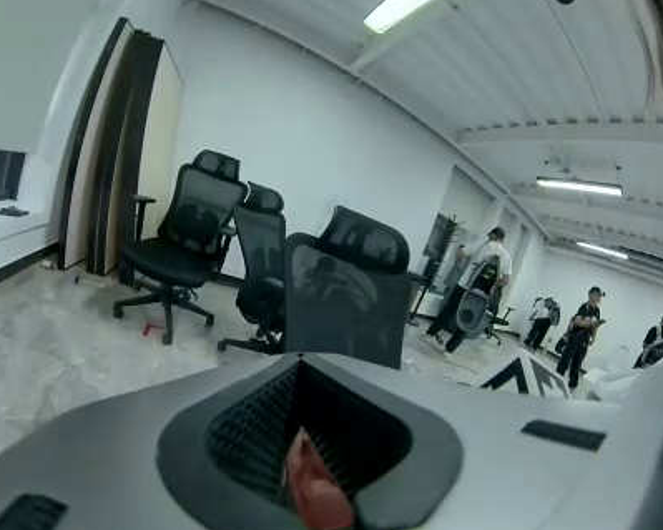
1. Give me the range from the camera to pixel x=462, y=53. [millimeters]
Close to 1817 mm.
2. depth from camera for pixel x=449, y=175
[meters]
Its depth is about 3.704 m.
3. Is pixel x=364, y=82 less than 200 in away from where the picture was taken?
Yep
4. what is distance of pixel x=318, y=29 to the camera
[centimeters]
Somewhere near 208.3 cm.
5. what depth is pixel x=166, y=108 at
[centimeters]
Estimated at 162.5 cm.
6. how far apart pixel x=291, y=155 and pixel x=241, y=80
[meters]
1.019 m or so.
